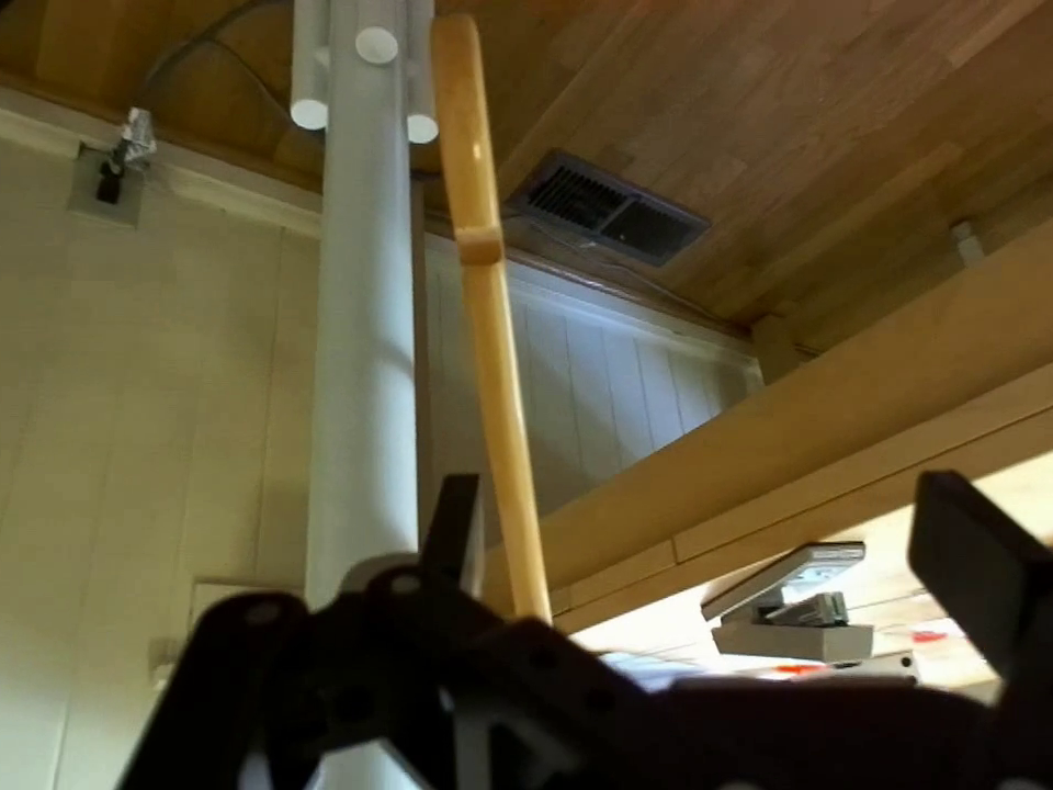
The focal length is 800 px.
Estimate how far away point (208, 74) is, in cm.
96.6
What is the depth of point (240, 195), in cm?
106.7
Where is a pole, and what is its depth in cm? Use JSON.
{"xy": [362, 528], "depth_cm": 26.7}
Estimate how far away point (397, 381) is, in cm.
30.2
